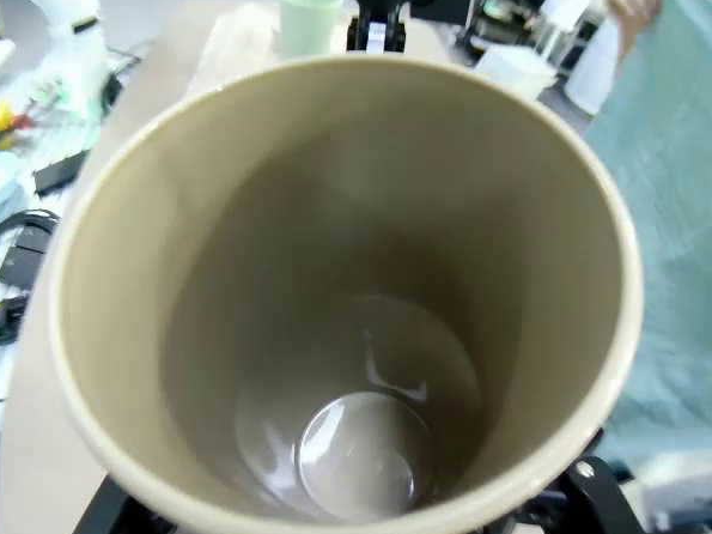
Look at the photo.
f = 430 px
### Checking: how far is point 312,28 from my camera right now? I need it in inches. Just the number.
20.9

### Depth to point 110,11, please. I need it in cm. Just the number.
241.8

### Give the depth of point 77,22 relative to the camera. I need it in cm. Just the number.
61.1

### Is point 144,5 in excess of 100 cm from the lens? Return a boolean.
True

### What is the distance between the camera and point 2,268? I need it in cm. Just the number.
51.8

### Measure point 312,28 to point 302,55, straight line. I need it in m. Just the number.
0.046

